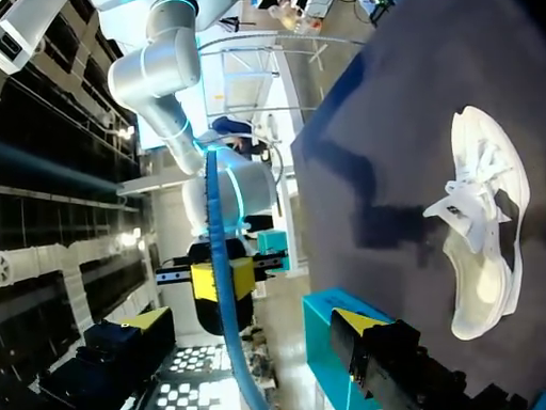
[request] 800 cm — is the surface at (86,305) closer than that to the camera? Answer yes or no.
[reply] yes
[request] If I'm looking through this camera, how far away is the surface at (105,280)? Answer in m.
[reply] around 5.417 m
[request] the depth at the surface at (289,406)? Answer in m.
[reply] around 5.288 m
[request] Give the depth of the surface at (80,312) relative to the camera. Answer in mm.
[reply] around 3846 mm
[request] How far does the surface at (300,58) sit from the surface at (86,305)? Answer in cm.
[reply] around 734.9 cm
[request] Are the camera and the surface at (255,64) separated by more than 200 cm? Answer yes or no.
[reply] yes
